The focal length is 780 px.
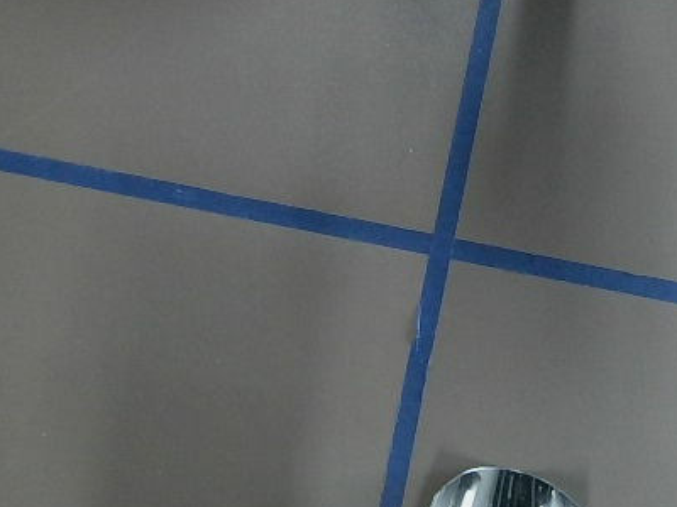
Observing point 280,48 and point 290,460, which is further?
point 280,48

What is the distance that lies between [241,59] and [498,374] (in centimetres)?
18.7

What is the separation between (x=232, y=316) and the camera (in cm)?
35.8

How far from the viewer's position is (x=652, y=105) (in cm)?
36.1

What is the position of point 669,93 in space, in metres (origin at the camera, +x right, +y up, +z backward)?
(0.155, 0.075, -0.361)

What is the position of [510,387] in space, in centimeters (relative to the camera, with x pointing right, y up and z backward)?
(7.8, -6.1, -34.7)

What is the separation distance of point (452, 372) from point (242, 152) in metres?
0.139

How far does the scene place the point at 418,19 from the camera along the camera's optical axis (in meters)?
0.372

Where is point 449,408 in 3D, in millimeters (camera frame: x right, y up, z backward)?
(50, -70, -347)

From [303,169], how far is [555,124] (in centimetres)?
11.9

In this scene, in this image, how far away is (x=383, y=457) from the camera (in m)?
0.346

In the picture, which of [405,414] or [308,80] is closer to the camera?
[405,414]

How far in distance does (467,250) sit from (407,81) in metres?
0.084

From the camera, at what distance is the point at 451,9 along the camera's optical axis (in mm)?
372

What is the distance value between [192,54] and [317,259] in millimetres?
112

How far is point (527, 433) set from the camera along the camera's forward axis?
344 millimetres

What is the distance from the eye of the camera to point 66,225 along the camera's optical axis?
0.368 m

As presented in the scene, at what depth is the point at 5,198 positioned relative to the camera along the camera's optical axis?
371 millimetres

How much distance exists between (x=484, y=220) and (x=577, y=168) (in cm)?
5.0

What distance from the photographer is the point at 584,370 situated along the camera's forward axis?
0.346 metres
